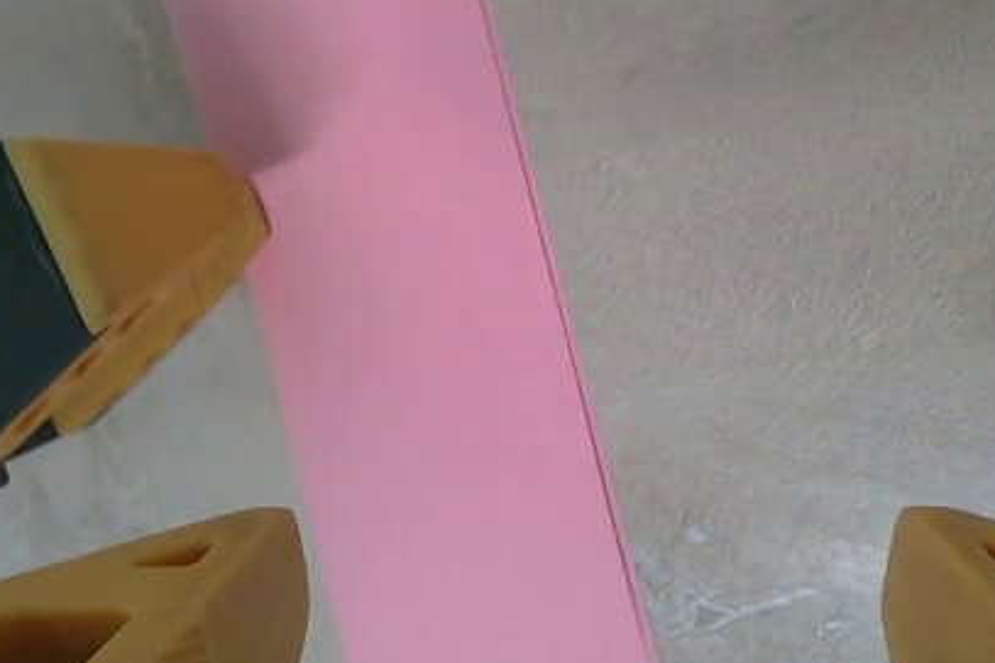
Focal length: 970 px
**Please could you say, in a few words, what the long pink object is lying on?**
A mottled grey surface

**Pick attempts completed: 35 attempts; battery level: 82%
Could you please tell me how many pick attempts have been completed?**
35 pick attempts have been completed.

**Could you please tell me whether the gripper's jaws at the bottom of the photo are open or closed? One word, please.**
Open

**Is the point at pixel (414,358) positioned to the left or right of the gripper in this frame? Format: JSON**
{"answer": "left"}

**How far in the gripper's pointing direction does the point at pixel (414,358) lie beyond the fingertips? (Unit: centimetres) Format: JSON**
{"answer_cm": 8.9}

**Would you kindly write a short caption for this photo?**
Pink strip between gripper fingers

